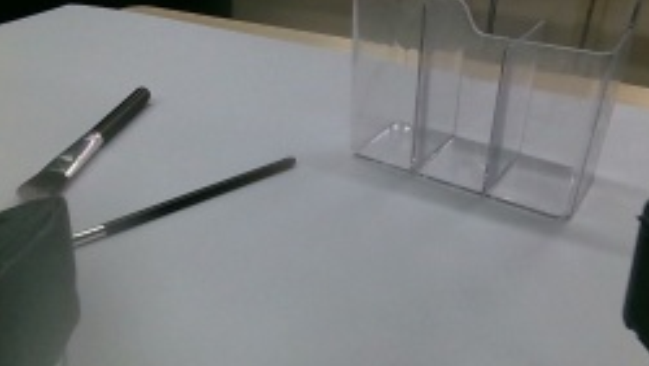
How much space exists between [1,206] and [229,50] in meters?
0.27

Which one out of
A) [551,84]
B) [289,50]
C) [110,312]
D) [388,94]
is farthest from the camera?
[289,50]

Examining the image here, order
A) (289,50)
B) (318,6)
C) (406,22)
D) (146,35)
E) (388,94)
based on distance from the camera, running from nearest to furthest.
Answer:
(406,22) → (388,94) → (289,50) → (146,35) → (318,6)

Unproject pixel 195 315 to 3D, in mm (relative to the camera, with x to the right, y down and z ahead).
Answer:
(-53, 54, 229)

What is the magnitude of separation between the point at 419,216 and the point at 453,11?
10.0cm

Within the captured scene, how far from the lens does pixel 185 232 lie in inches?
10.93

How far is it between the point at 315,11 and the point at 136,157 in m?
1.44

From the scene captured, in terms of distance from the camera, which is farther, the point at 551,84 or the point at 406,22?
the point at 406,22

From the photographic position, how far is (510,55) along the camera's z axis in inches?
10.11

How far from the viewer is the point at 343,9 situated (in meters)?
1.65

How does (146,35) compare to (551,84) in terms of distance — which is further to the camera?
(146,35)

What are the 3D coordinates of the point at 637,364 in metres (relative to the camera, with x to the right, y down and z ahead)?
(0.112, 0.065, 0.206)

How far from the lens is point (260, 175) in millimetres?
319

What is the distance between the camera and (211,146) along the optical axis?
353 mm

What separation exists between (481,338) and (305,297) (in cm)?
7.2

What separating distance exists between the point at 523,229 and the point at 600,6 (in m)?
0.12

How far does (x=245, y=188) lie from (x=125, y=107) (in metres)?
0.13

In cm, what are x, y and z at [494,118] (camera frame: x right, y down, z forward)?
(8.1, -3.1, 27.5)

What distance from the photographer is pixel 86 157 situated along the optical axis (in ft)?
1.10

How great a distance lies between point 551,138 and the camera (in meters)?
0.27

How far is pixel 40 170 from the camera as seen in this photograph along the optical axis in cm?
33.0

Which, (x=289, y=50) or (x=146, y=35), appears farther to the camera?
(x=146, y=35)

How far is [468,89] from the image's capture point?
0.28 meters
